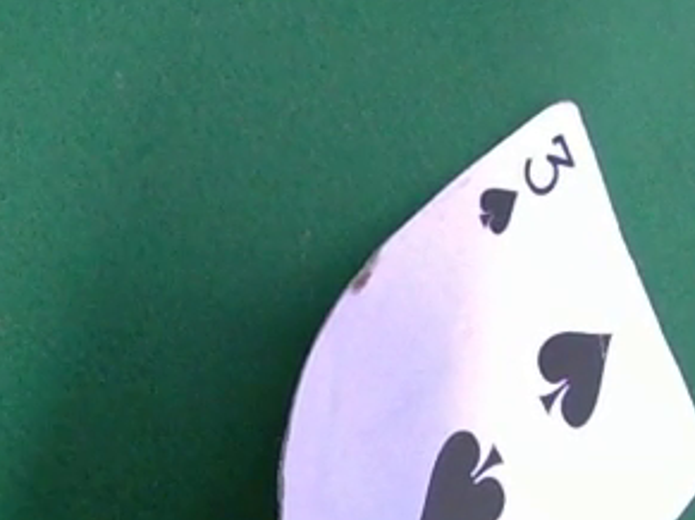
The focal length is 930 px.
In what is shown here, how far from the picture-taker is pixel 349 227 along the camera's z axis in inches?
4.07

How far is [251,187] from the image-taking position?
9.6cm

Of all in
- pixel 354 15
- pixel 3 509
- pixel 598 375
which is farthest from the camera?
pixel 598 375

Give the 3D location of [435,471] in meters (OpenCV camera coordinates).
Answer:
(0.010, 0.025, 0.108)

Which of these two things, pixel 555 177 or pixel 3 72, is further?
pixel 555 177

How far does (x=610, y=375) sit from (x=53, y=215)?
7.8cm

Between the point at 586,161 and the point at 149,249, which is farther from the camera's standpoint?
the point at 586,161

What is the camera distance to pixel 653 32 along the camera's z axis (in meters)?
0.136

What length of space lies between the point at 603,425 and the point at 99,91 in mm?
79

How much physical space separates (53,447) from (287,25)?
49mm

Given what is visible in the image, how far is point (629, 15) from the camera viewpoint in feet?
0.435

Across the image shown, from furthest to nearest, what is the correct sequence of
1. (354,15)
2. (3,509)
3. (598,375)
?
(598,375), (354,15), (3,509)

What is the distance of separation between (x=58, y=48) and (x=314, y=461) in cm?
4.9

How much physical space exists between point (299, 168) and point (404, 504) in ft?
0.129

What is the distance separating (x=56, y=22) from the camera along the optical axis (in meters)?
0.084

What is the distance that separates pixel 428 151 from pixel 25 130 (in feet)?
0.156

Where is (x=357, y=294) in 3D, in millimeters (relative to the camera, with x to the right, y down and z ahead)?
(1, 4, 102)

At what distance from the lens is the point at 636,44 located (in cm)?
13.4

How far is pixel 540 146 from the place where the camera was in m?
0.121

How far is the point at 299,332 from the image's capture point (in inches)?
3.89

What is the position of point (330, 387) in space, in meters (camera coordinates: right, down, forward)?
(-0.002, 0.014, 0.100)

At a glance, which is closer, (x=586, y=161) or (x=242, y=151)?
(x=242, y=151)

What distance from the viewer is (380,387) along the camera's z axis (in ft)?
0.341
